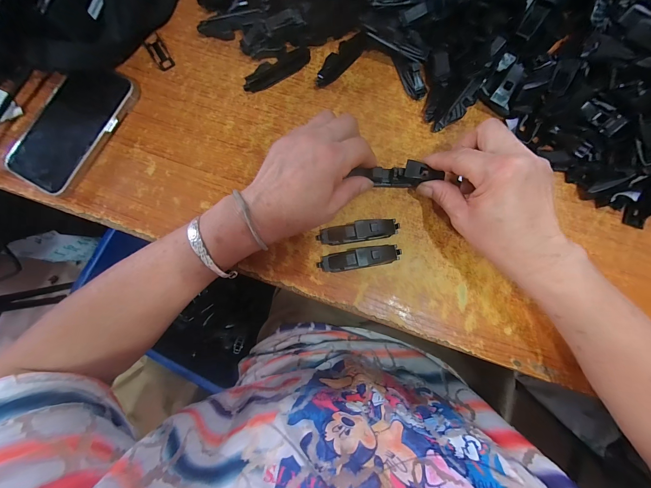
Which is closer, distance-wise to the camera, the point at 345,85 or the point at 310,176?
the point at 310,176

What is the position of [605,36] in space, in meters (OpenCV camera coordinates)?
(0.278, -0.206, 0.271)

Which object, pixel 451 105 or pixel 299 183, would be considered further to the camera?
pixel 451 105

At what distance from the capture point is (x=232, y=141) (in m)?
0.303

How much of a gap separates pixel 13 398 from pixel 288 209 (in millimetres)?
223

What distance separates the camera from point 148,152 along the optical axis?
30.1 cm

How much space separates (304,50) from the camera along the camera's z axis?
12.11 inches

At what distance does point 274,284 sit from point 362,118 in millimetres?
205

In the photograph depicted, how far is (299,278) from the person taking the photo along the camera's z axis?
0.920 ft

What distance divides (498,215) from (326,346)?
27.8 centimetres

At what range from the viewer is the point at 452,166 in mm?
241

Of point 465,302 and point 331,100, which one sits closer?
point 465,302

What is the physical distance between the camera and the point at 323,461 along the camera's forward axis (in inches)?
7.60

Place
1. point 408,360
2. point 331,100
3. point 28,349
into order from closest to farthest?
point 28,349
point 331,100
point 408,360

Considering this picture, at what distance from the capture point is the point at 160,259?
0.222 metres

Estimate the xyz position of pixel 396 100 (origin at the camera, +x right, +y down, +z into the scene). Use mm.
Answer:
(80, -162, 308)

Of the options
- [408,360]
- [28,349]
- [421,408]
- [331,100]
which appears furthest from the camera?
[408,360]

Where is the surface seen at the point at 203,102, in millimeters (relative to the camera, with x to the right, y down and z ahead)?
(-138, -160, 309)

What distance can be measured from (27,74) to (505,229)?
0.504m

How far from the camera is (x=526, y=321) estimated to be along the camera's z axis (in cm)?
27.3

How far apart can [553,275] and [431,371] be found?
0.204m

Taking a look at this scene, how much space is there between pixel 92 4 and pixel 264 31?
0.645 feet

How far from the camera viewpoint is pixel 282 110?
0.309 meters
